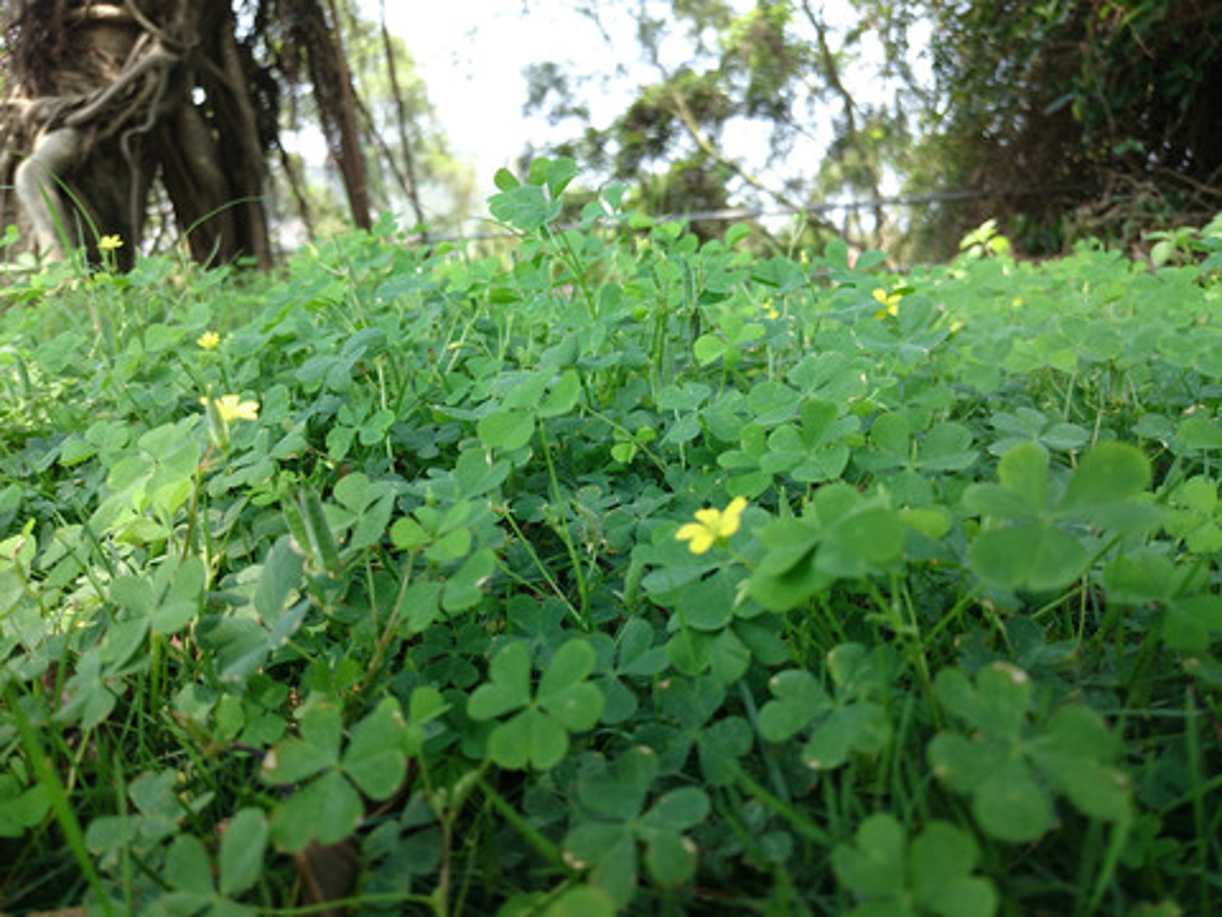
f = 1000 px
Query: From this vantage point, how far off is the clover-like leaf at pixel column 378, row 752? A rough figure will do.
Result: It's roughly 12 centimeters from the lens.
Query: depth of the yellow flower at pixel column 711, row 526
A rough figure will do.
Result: Roughly 13 centimeters from the viewpoint.
